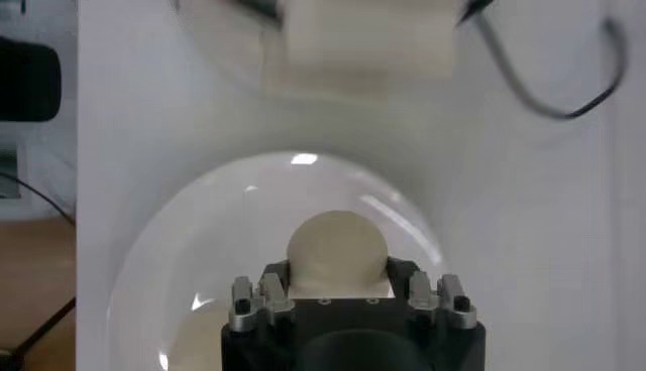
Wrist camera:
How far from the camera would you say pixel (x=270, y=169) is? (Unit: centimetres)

30.6 centimetres

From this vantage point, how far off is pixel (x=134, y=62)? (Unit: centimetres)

30.7 centimetres

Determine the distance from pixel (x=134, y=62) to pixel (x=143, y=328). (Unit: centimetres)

24.1 centimetres

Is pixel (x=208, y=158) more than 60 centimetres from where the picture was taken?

No

